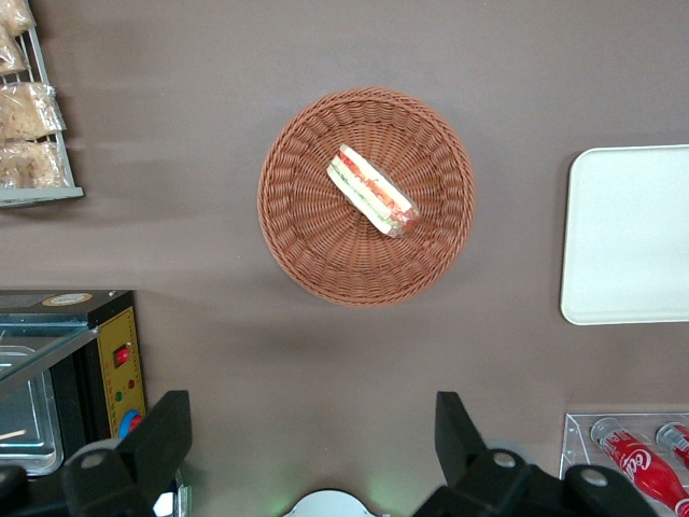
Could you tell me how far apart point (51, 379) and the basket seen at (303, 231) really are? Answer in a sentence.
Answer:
Measured point to point, point (51, 379) and the basket seen at (303, 231) are 0.379 metres apart.
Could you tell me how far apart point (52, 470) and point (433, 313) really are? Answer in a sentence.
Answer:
distance from point (52, 470) to point (433, 313) is roughly 0.572 metres
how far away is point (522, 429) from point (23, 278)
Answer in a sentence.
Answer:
The actual distance between point (23, 278) and point (522, 429) is close to 0.841 metres.
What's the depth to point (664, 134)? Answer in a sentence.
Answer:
From the lens, point (664, 134) is about 0.590 metres away.
